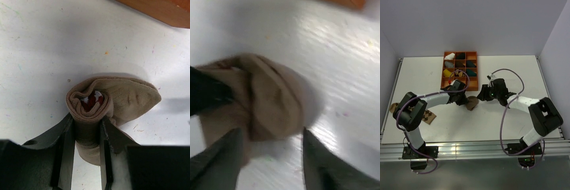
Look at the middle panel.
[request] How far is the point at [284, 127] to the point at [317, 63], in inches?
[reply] Around 2.2 inches.
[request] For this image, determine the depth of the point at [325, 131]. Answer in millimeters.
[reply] Around 195 millimeters.
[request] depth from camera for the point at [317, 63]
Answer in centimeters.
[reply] Around 19.8 centimeters.
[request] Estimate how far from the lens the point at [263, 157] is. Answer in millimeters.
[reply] Around 225 millimeters.
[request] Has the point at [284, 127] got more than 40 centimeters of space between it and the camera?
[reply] No.
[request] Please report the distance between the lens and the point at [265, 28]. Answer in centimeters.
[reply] Around 22.4 centimeters.
